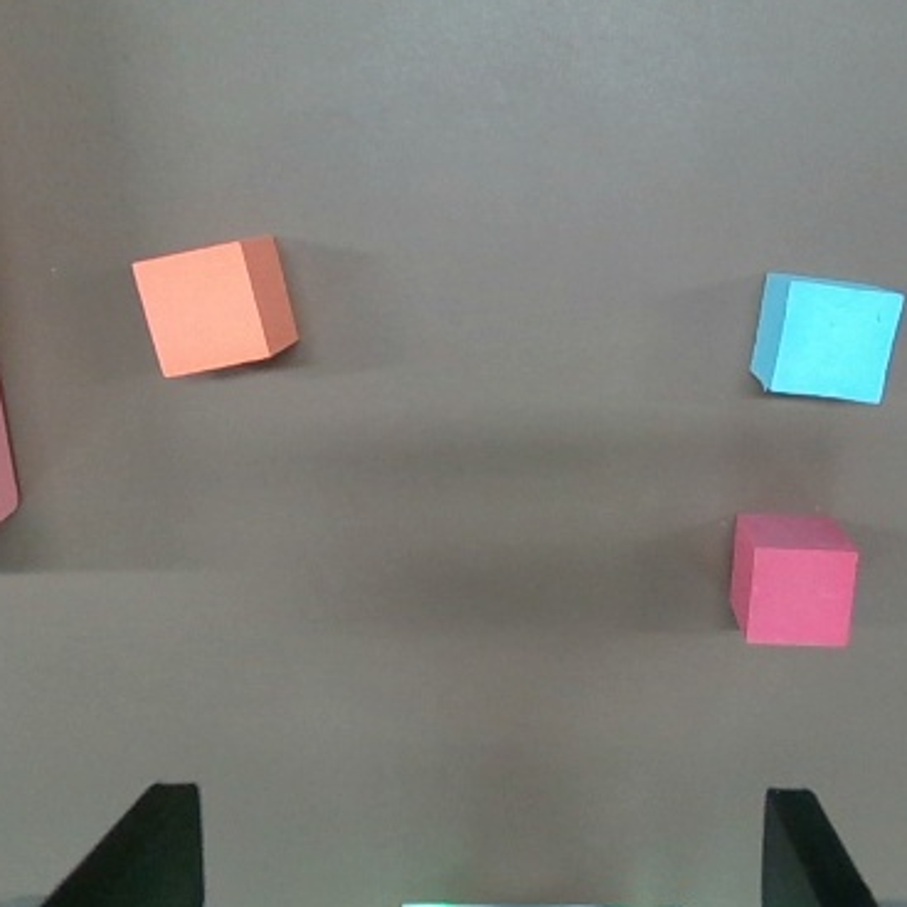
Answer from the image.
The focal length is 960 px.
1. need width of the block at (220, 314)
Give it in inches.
3.0
